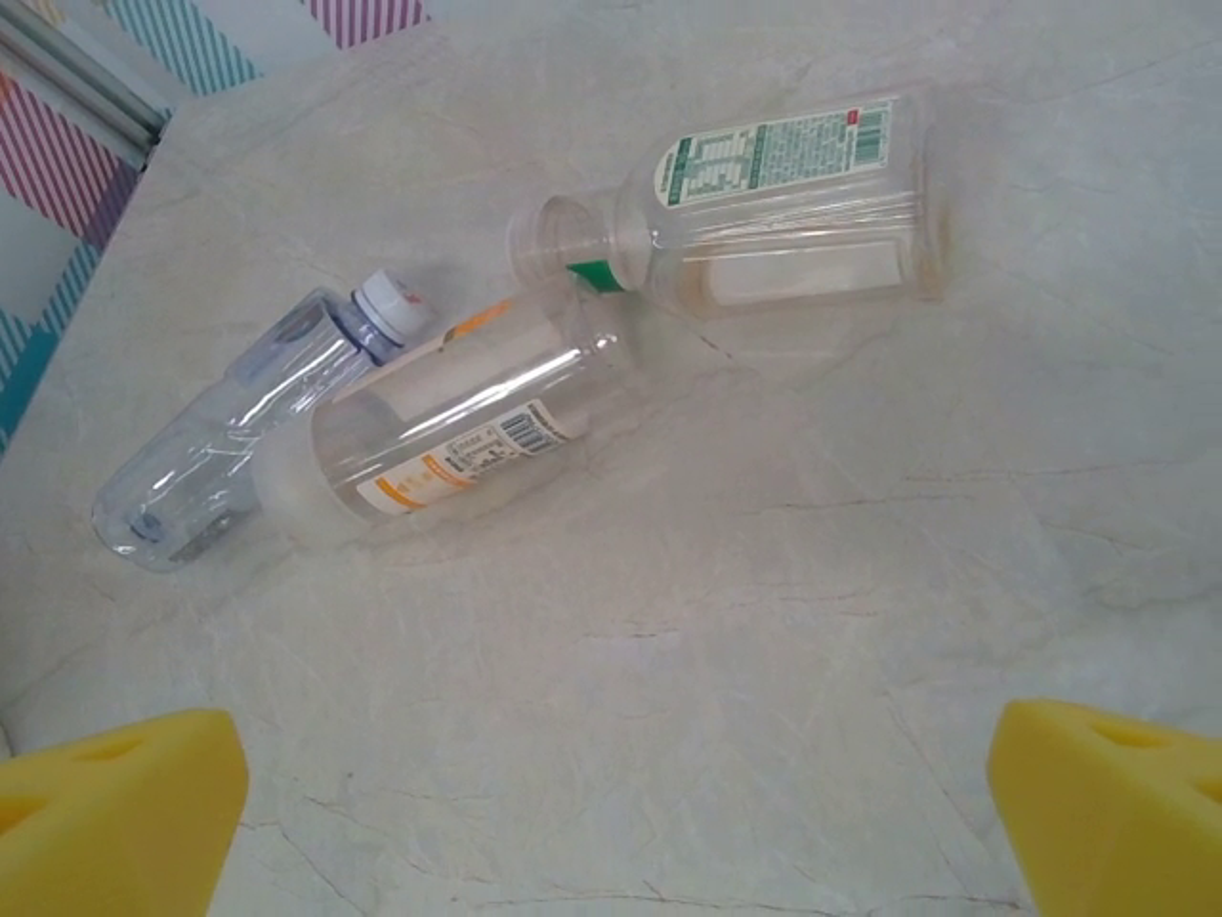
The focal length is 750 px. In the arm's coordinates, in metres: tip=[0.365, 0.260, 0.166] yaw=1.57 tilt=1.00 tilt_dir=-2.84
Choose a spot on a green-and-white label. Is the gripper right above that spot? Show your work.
Green-and-white label: at (736, 161)
Spot straight below the gripper: (835, 799)
Offset right in the picture ≈ 0.008 m, after correcting for the viewing angle (in raw pixels, the point is left of the landing spot)
Offset up in the picture ≈ 0.187 m
Picture right, in the arm's axes = (cos(yaw), sin(yaw)) = (cos(1.57), sin(1.57)) = (0.001, 1.000)
Picture up, in the arm's axes = (-sin(yaw), cos(yaw)) = (-1.000, 0.001)
Move = offset right × picture right + offset up × picture up = 0.008 × (0.001, 1.000) + 0.187 × (-1.000, 0.001) = (-0.187, 0.008) m
Target = tip + move = (0.365, 0.260) + (-0.187, 0.008) = (0.178, 0.268) m
Length of the move = √((-0.187)² + 0.008²) = 0.187 m
Lined up (within 0.02 m)? 0.187 ≥ 0.02, so no
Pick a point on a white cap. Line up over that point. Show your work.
White cap: at (388, 304)
Spot straight below the gripper: (835, 799)
Offset right in the picture ≈ -0.155 m
Offset up in the picture ≈ 0.202 m
Picture right, in the arm's axes = (cos(yaw), sin(yaw)) = (cos(1.57), sin(1.57)) = (0.001, 1.000)
Picture up, in the arm's axes = (-sin(yaw), cos(yaw)) = (-1.000, 0.001)
Move = offset right × picture right + offset up × picture up = -0.155 × (0.001, 1.000) + 0.202 × (-1.000, 0.001) = (-0.202, -0.155) m
Target = tip + move = (0.365, 0.260) + (-0.202, -0.155) = (0.163, 0.105) m
Length of the move = √((-0.202)² + (-0.155)²) = 0.255 m
Lined up to begin with (within 0.02 m)? 0.255 ≥ 0.02, so no
